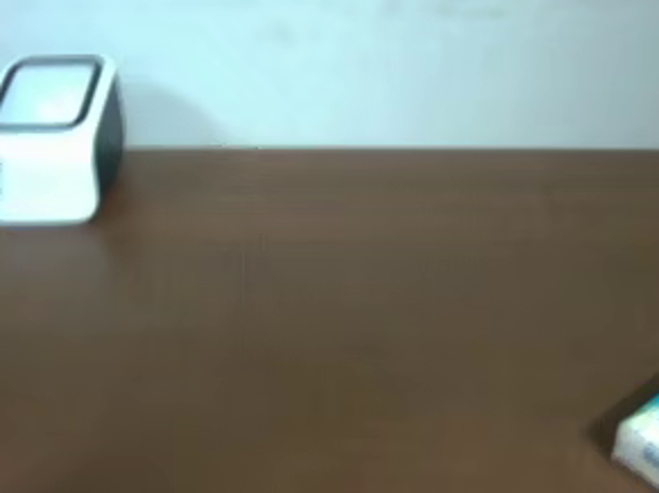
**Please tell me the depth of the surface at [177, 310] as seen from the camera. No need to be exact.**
About 17 inches.

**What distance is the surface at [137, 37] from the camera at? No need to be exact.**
About 23 inches.

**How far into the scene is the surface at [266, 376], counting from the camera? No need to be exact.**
About 15 inches.

